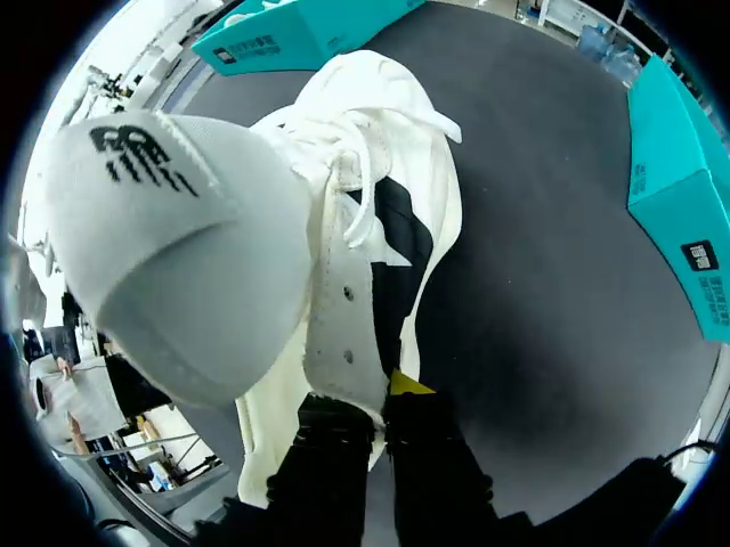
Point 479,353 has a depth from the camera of 19.1 cm.
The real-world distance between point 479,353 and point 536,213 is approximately 13.9 cm.
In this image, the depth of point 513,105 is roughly 18.5 cm.
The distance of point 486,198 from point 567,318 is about 13.6 cm.
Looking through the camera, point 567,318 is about 17.1 cm away.
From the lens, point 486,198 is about 19.3 cm away.
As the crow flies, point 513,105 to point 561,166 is 8.9 cm.
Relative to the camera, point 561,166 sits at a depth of 17.4 cm.
